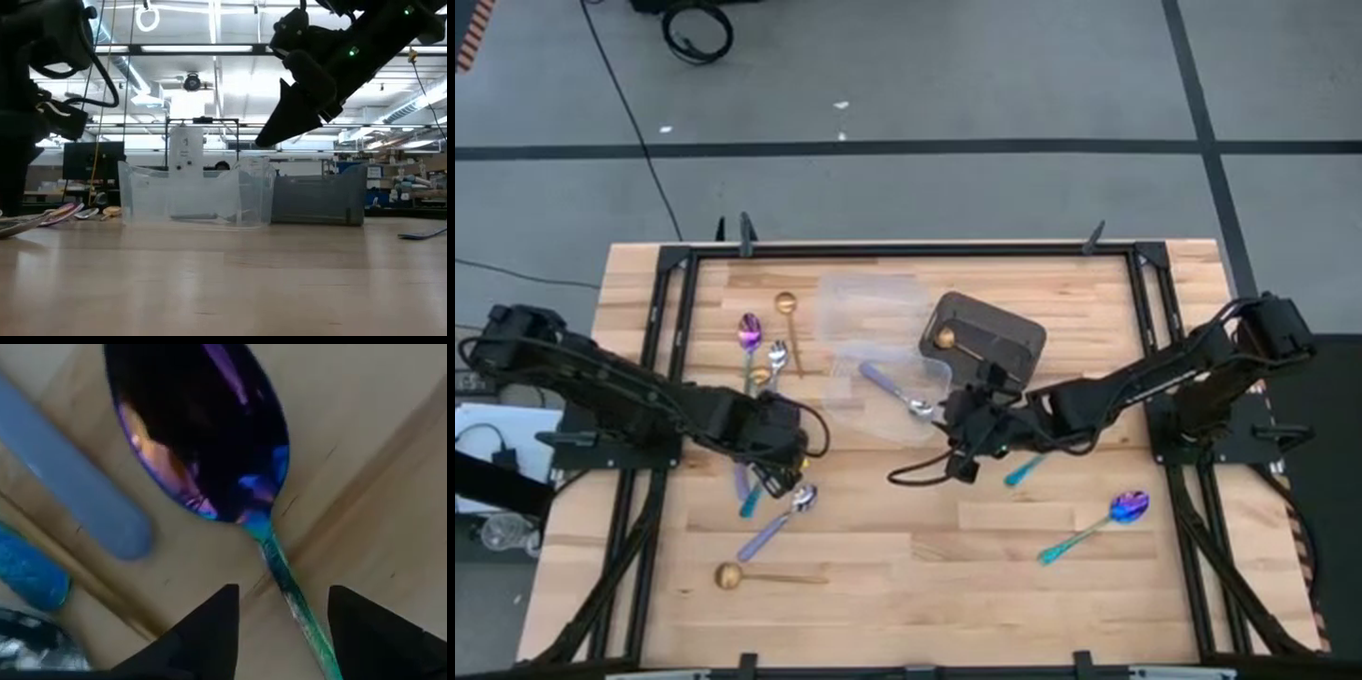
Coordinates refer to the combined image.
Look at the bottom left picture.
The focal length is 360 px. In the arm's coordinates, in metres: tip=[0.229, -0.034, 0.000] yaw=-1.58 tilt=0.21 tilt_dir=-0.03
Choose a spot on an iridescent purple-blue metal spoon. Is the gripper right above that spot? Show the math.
Iridescent purple-blue metal spoon: pixel (220, 444)
Going straight down, the gripper lands at: (286, 594)
Gap right in the picture ~ -0.020 m
Gap up in the picture ~ 0.047 m
Picture right, in the arm's axes = (cos(yaw), sin(yaw)) = (cos(-1.58), sin(-1.58)) = (-0.009, -1.000)
Picture up, in the arm's axes = (-sin(yaw), cos(yaw)) = (1.000, -0.009)
Move = gap right * picture right + gap up * picture up = -0.020 * (-0.009, -1.000) + 0.047 * (1.000, -0.009) = (0.047, 0.020) m
New position = tip + move = (0.229, -0.034) + (0.047, 0.020) = (0.276, -0.014) m
Distance to move = sqrt(0.047**2 + 0.020**2) = 0.051 m
Lined up (within 0.02 m)? 0.051 >= 0.02, so no
